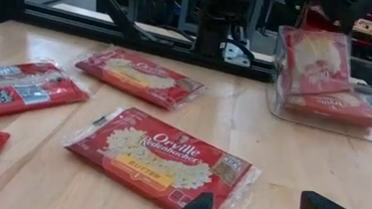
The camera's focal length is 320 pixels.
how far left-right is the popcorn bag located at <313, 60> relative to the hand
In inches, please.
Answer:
Estimate: 4.6in right.
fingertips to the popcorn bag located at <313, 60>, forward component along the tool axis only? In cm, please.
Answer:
Something like 38.8cm.
